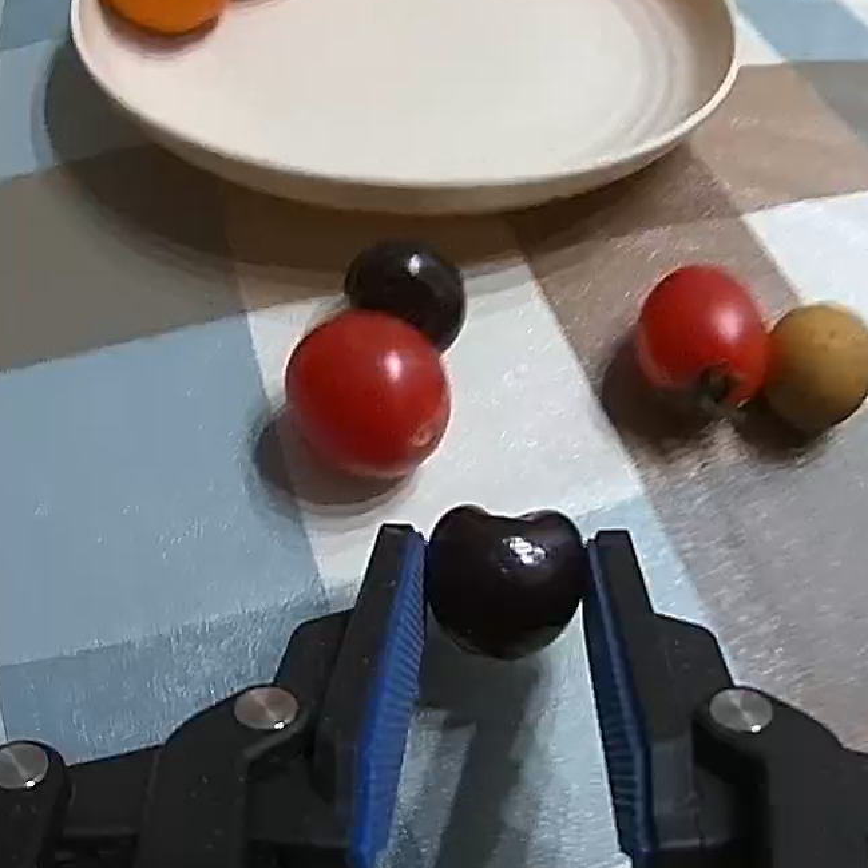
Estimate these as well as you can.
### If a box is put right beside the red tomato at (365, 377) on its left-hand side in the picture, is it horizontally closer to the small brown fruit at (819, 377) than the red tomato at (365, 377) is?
No

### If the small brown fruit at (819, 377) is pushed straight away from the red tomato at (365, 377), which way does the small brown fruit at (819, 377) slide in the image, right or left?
Right

